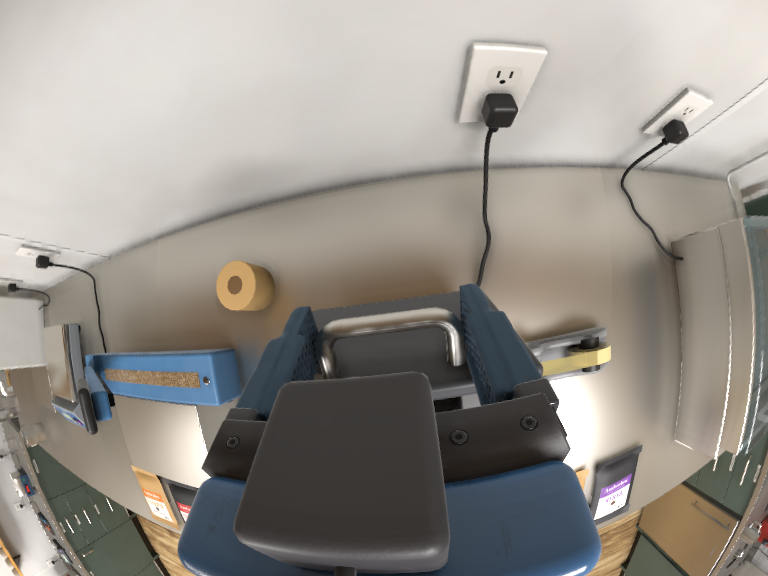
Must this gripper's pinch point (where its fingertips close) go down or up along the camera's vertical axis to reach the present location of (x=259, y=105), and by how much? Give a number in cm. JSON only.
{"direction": "up", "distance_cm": 18.6}

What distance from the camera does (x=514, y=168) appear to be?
0.400 meters

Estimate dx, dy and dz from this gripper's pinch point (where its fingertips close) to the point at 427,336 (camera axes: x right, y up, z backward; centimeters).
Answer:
(2.6, -1.5, -2.6)

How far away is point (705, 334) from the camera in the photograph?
273 millimetres

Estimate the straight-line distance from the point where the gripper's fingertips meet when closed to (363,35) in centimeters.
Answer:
20.5

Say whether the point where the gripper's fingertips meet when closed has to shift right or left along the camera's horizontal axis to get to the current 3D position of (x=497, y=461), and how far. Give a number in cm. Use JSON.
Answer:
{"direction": "right", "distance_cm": 2.3}

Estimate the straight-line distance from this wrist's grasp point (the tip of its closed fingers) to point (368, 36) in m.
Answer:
0.205

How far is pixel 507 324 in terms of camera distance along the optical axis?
0.361 feet

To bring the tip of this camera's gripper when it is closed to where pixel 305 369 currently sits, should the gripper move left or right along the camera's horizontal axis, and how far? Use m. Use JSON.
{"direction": "left", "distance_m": 0.039}

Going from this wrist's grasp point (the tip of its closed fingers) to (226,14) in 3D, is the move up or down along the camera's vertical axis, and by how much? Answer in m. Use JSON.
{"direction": "up", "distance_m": 0.197}

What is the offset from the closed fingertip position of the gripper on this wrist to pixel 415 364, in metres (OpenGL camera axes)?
(0.016, -0.026, 0.002)

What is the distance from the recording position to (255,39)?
0.141 metres

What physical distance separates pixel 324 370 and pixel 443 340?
74mm

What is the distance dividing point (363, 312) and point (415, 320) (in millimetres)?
105

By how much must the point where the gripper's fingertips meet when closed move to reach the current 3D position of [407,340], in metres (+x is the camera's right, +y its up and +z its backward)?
(0.013, -0.017, -0.025)

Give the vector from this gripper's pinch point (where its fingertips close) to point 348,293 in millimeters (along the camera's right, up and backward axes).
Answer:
(-52, 8, -251)

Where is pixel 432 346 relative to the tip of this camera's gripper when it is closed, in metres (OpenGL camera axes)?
(0.028, -0.019, -0.013)

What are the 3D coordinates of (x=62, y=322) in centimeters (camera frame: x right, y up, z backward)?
(-100.2, -10.8, -49.5)

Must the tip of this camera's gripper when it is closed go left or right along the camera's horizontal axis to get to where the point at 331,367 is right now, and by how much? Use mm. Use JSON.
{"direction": "left", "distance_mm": 30}

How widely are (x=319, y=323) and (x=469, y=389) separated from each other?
138mm
